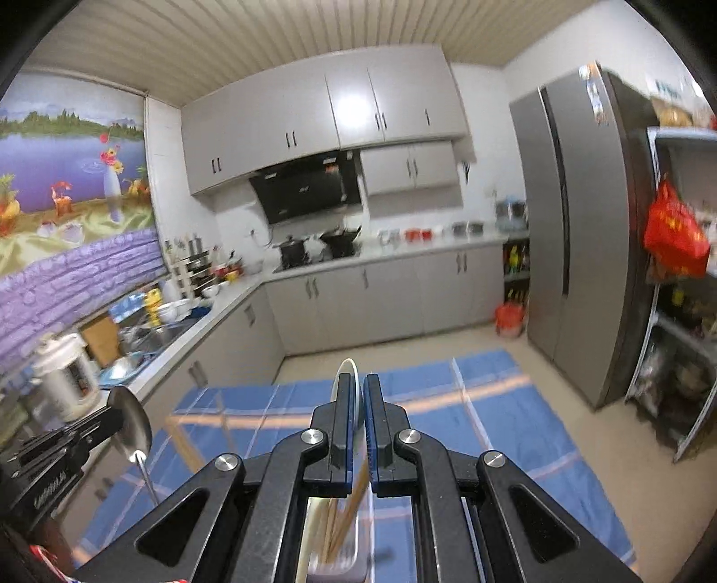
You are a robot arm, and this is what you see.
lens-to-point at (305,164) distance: 2.03 m.
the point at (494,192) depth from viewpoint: 2.31 m.
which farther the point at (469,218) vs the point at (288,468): The point at (469,218).
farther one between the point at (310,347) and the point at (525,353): The point at (310,347).
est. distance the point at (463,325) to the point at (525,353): 0.63 m.
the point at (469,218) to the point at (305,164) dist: 1.60 m.
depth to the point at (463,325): 2.23 m.
